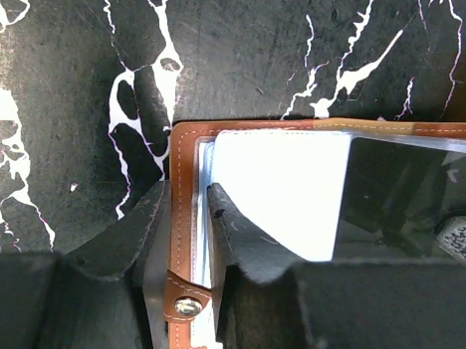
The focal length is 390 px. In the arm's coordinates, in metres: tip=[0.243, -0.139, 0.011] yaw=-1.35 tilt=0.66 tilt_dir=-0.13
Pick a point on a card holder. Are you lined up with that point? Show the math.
Card holder: pixel (183, 153)
Where the gripper would land, going straight down: (186, 190)
Offset right in the picture: about -0.001 m
Offset up in the picture: about 0.015 m
Picture right, in the arm's axes = (cos(yaw), sin(yaw)) = (cos(-1.35), sin(-1.35)) = (0.219, -0.976)
Picture up, in the arm's axes = (-sin(yaw), cos(yaw)) = (0.976, 0.219)
Move = offset right * picture right + offset up * picture up = -0.001 * (0.219, -0.976) + 0.015 * (0.976, 0.219) = (0.014, 0.004) m
Target = tip + move = (0.243, -0.139) + (0.014, 0.004) = (0.257, -0.135) m
Distance to move = sqrt(0.014^2 + 0.004^2) = 0.015 m
Lined up (within 0.02 m)? 0.015 < 0.02, so yes
